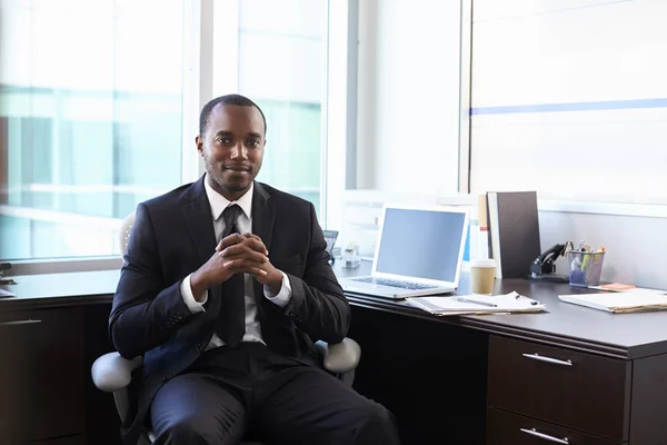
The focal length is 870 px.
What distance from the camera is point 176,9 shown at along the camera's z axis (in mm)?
3365

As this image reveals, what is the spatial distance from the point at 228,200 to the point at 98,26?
3.60ft

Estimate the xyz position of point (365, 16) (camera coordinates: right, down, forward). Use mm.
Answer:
(147, -955, 4008)

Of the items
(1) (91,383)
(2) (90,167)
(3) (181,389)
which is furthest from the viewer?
(2) (90,167)

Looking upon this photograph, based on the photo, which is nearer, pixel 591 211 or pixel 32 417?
pixel 32 417

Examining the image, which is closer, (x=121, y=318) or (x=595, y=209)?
(x=121, y=318)

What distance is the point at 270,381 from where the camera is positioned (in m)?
2.24

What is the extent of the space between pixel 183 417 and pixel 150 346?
0.27m

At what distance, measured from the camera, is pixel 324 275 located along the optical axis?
2.45 meters

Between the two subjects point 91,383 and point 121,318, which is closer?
point 121,318

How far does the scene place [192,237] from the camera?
2330mm

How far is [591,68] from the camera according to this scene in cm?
308

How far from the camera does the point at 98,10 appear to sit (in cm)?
312

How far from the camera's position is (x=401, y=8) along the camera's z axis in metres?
3.86

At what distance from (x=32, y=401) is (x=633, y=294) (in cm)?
178

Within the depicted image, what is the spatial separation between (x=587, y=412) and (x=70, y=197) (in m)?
1.94

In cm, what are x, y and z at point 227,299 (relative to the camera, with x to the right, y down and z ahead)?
(-28, 21, 231)

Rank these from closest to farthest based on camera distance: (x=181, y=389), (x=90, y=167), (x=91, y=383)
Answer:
(x=181, y=389) < (x=91, y=383) < (x=90, y=167)

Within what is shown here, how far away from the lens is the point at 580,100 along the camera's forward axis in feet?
10.2

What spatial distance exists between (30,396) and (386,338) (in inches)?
46.3

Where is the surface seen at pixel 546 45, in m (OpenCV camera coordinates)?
(0.80, -0.66, 3.24)

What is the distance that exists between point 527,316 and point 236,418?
2.66 feet

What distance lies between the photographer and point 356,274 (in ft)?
10.2
